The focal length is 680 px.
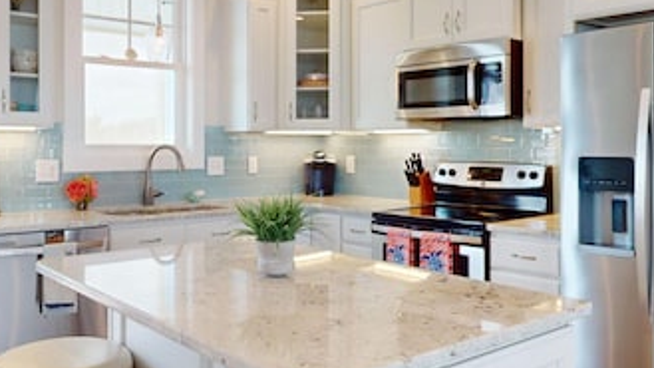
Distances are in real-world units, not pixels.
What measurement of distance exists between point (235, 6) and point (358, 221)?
5.47ft

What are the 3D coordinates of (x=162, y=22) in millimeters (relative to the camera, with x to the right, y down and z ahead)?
(-1069, -1041, 4287)

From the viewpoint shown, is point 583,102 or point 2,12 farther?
point 2,12

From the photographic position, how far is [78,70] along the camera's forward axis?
3.90 meters

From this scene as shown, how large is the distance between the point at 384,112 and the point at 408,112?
32 cm

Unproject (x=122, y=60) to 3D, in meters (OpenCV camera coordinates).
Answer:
(-1.28, -0.77, 4.14)

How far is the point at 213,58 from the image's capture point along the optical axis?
455 centimetres

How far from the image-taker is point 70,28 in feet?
12.6

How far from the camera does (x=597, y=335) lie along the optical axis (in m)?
2.79

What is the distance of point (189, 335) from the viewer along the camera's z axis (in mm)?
1359

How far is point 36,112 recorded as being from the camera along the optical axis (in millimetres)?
3610

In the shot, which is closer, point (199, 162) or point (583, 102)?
point (583, 102)

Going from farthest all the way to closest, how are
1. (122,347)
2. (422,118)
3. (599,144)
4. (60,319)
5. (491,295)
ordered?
(422,118)
(60,319)
(599,144)
(122,347)
(491,295)

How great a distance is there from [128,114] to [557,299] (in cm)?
323

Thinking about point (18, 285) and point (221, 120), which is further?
point (221, 120)

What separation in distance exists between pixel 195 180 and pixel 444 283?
9.55 ft

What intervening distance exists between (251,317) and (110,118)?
3.03 metres

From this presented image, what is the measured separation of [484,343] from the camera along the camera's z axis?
4.44ft

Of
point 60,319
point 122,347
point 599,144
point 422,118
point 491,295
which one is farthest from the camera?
point 422,118

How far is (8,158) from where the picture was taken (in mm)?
3703

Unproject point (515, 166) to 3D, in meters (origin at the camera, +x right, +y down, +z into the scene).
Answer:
(1.07, -0.11, 3.95)

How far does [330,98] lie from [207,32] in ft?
3.08

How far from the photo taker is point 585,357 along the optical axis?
9.32 feet
